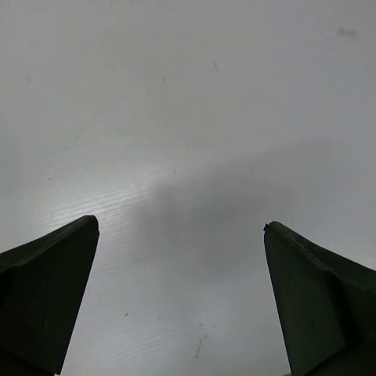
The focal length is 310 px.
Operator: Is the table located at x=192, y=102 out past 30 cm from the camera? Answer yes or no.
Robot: Yes.
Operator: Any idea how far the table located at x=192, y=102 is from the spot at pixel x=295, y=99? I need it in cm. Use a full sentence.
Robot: The distance of the table located at x=192, y=102 from the spot at pixel x=295, y=99 is about 12.7 cm.
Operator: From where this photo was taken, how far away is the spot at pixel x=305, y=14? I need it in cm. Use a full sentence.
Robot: The distance between the lens and the spot at pixel x=305, y=14 is 37.9 cm.
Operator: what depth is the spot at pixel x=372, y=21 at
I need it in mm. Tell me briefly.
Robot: The depth of the spot at pixel x=372, y=21 is 386 mm.
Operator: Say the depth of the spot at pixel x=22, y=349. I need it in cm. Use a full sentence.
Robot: Along the camera's viewing axis, the spot at pixel x=22, y=349 is 8.7 cm out.
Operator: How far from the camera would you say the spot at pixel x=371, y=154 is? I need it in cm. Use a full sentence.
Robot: The camera is separated from the spot at pixel x=371, y=154 by 38.0 cm.
